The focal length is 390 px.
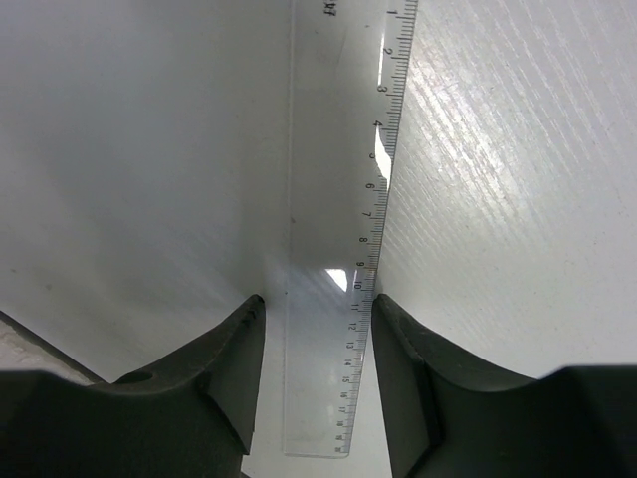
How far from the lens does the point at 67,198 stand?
0.13m

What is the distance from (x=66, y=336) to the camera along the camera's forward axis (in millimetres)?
159

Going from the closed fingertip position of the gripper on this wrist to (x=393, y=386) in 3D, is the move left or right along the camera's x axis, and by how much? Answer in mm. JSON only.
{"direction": "right", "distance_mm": 21}

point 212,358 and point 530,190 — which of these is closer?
point 212,358

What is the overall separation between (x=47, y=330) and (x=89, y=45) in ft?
0.37

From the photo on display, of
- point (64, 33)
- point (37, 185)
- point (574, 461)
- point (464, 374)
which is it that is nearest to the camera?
point (574, 461)

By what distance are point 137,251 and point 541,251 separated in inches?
5.60

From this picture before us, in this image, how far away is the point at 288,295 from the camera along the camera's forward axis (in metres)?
0.15

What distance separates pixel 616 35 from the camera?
10.3 cm

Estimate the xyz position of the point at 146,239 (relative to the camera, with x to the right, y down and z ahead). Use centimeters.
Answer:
(-6.2, -0.1, 13.6)

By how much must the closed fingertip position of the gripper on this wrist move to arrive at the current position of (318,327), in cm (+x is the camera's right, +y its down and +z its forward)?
(0.0, 1.0, 0.5)

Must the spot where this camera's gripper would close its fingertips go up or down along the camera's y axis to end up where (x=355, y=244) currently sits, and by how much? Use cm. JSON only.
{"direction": "up", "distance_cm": 2.2}

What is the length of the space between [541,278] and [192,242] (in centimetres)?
12.6

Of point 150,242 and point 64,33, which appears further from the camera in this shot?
point 150,242

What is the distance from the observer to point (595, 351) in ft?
0.52

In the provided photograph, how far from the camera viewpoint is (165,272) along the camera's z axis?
0.467ft

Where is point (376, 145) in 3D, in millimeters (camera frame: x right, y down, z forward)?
(16, -29, 118)

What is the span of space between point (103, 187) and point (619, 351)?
205 millimetres

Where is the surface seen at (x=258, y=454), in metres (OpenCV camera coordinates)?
(-0.033, 0.107, 0.196)

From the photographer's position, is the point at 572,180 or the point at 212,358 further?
the point at 572,180

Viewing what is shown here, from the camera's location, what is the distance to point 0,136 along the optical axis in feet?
0.39

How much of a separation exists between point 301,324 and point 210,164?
0.07 meters

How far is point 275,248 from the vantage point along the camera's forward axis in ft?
0.45

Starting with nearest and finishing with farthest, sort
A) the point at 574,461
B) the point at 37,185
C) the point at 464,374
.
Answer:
the point at 574,461 < the point at 464,374 < the point at 37,185

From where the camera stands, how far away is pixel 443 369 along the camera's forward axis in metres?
0.08

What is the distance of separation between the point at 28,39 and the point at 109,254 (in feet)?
0.23

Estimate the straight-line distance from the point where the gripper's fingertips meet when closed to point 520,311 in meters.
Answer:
0.08
